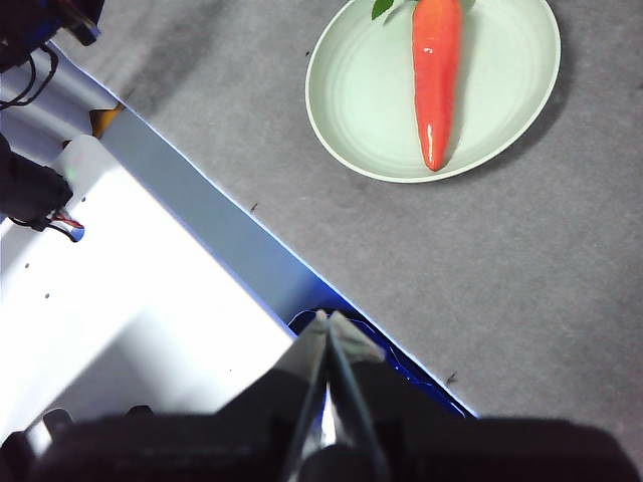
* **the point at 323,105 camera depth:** 0.411 metres
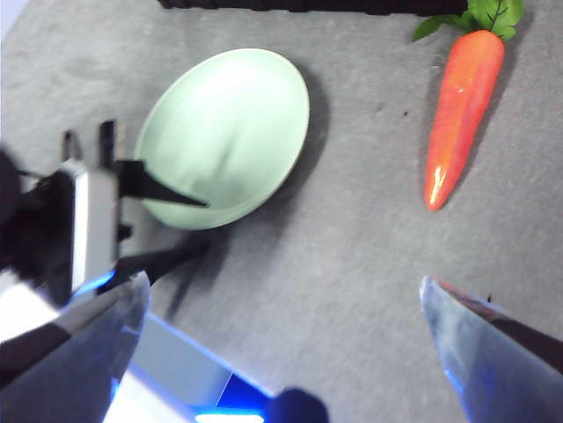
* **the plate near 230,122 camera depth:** 0.426 metres
